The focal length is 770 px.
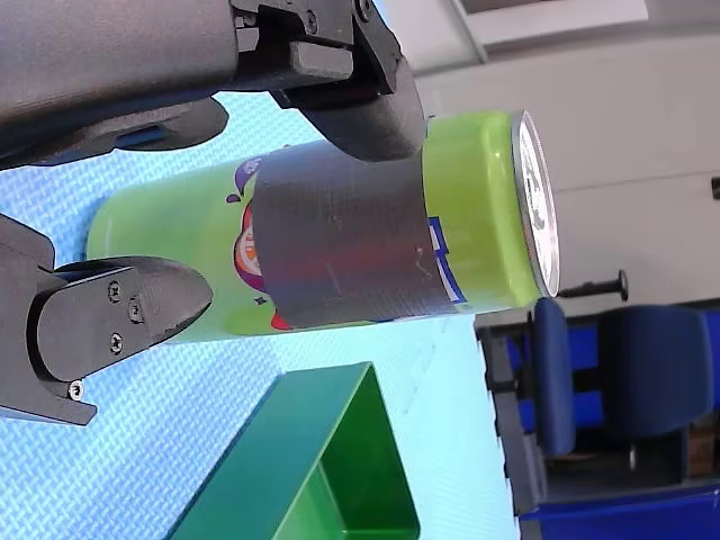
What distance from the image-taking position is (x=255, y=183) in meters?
0.210

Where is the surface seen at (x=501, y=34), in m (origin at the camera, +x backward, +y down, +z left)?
(-2.390, -0.946, -0.671)

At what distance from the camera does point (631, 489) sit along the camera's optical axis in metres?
2.872

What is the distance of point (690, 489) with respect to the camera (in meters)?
2.655

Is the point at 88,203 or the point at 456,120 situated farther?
the point at 88,203

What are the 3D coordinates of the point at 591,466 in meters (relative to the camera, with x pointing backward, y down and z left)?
(-2.944, 0.668, -1.201)

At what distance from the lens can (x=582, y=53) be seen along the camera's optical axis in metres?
2.221

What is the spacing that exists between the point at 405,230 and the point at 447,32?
240.3cm

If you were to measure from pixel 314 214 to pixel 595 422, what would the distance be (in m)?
2.860

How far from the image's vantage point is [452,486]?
0.585m

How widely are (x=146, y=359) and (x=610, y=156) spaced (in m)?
2.361

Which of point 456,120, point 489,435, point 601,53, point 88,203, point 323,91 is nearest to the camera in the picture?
point 323,91

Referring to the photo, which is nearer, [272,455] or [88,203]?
[88,203]

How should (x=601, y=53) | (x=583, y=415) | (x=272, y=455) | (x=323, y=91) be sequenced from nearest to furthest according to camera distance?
1. (x=323, y=91)
2. (x=272, y=455)
3. (x=601, y=53)
4. (x=583, y=415)

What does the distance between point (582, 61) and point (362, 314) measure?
2.359 meters

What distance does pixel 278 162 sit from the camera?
21.1cm

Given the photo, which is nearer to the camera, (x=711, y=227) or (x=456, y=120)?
(x=456, y=120)

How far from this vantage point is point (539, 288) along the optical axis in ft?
0.626

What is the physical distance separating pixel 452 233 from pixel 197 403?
0.144m

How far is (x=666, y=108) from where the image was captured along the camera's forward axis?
2.174m

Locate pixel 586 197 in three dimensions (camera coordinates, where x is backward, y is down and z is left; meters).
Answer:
(-2.386, -0.373, -0.944)

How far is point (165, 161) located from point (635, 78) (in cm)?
232.2

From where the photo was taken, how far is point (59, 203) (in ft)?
0.754
